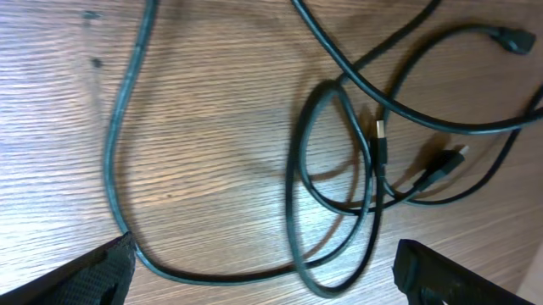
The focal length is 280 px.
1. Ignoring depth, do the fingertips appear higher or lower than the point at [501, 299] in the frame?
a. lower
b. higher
b
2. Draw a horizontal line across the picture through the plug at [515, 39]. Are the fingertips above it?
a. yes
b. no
b
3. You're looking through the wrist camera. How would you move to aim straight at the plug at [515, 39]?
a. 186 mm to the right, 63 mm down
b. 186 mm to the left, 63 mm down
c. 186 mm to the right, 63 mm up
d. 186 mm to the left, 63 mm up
c
